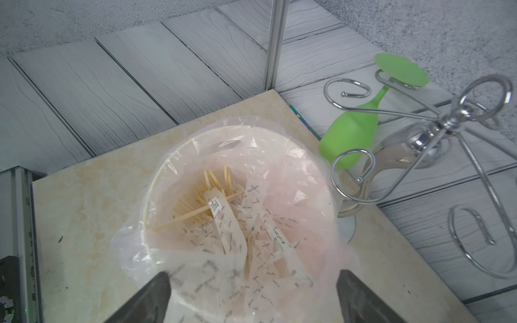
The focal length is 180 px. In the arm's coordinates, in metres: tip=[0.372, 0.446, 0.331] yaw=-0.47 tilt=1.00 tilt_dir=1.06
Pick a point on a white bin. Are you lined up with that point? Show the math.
White bin: at (156, 190)
Spot straight below the gripper: (250, 280)
Gap right in the image ≈ -0.098 m
Gap up in the image ≈ 0.073 m
Image right, in the arm's axes = (cos(yaw), sin(yaw)) = (cos(-0.47), sin(-0.47)) = (0.892, -0.453)
Image up, in the arm's axes = (-sin(yaw), cos(yaw)) = (0.453, 0.892)
Move = gap right × image right + gap up × image up = -0.098 × (0.892, -0.453) + 0.073 × (0.453, 0.892) = (-0.054, 0.110) m
New position = tip + move = (0.372, 0.446) + (-0.054, 0.110) = (0.318, 0.556) m
Length of the move = √((-0.054)² + 0.110²) = 0.123 m
Lined up (within 0.02 m)? 0.123 ≥ 0.02, so no
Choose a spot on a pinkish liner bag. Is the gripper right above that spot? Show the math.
Pinkish liner bag: at (307, 179)
Spot straight below the gripper: (250, 280)
Gap right in the image ≈ 0.063 m
Gap up in the image ≈ 0.096 m
Image right, in the arm's axes = (cos(yaw), sin(yaw)) = (cos(-0.47), sin(-0.47)) = (0.892, -0.453)
Image up, in the arm's axes = (-sin(yaw), cos(yaw)) = (0.453, 0.892)
Move = gap right × image right + gap up × image up = 0.063 × (0.892, -0.453) + 0.096 × (0.453, 0.892) = (0.100, 0.057) m
New position = tip + move = (0.372, 0.446) + (0.100, 0.057) = (0.472, 0.503) m
Length of the move = √(0.100² + 0.057²) = 0.115 m
Lined up (within 0.02 m)? 0.115 ≥ 0.02, so no
